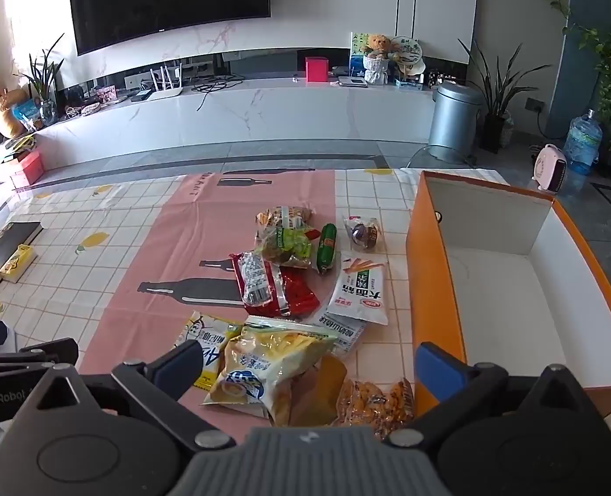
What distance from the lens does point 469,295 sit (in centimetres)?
39.9

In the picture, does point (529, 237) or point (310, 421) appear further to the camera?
point (529, 237)

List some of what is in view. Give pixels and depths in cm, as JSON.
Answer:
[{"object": "red pack", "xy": [271, 286], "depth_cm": 38.0}, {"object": "orange box", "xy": [438, 286], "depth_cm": 27.8}, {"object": "white packet", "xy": [361, 295], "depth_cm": 36.7}, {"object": "green sausage", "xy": [327, 246], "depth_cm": 43.8}]

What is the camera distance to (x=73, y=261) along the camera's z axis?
1.484ft

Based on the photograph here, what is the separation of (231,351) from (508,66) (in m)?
2.15

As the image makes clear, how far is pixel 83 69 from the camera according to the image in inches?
62.68

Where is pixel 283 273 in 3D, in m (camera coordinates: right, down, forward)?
(-0.027, 0.031, 0.394)

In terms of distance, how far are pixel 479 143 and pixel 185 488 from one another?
224.3 centimetres

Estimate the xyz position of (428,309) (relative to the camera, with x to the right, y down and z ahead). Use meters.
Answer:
(0.120, 0.059, 0.302)

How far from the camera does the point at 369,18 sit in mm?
1535

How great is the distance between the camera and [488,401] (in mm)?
70

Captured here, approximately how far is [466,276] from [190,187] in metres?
0.50

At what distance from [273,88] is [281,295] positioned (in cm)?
154.0

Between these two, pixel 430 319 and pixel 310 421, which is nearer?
pixel 310 421

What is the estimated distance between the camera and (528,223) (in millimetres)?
413

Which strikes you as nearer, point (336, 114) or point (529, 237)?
point (529, 237)

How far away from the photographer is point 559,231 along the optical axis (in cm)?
36.4

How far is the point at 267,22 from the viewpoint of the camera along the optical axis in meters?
1.55
